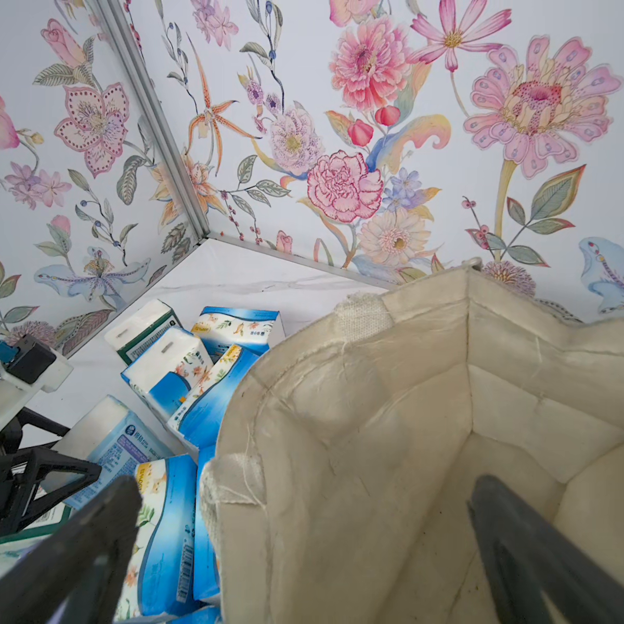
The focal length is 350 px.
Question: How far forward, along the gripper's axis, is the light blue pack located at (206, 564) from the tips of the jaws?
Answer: 4.9 in more.

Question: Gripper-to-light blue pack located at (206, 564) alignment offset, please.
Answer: 3.7 in left and 10.4 in down, then it's aligned.

